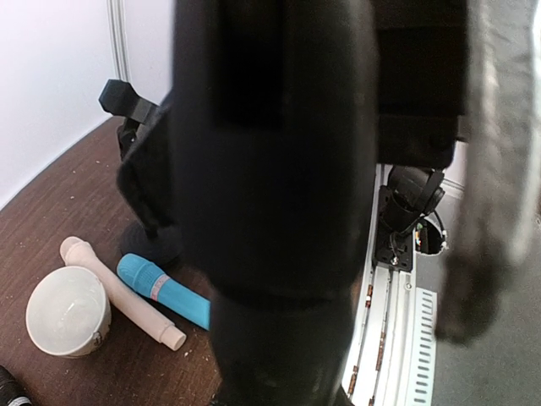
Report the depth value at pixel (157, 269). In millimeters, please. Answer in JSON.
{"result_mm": 335}
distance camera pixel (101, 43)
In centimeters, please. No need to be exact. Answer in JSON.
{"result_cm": 56}
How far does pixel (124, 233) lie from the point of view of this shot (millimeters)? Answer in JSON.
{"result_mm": 396}
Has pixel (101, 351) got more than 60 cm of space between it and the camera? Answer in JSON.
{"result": false}
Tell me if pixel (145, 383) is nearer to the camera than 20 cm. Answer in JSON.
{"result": false}
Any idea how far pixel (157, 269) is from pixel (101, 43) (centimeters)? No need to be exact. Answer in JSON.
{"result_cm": 64}
